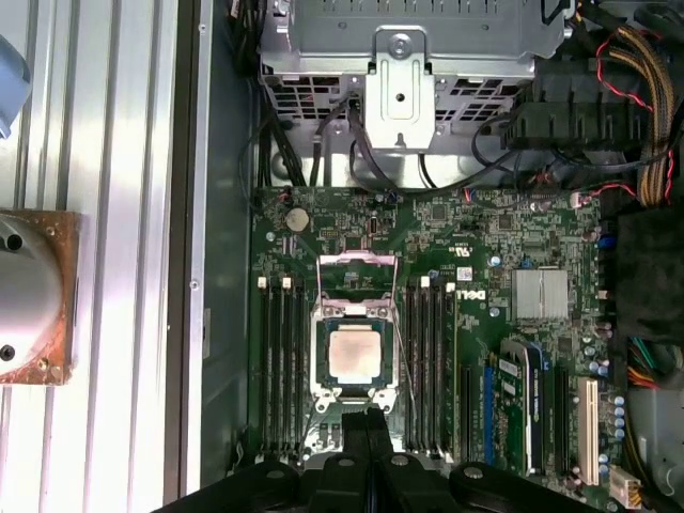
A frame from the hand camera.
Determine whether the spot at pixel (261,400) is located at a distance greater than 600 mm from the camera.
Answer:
no
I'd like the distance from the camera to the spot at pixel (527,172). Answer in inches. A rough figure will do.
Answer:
15
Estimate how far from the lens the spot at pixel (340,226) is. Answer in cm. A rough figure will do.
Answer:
37
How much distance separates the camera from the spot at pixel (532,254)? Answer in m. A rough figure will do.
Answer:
0.37
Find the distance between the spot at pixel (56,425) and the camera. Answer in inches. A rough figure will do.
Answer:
15
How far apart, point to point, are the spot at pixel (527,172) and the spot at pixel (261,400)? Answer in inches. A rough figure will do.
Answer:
12
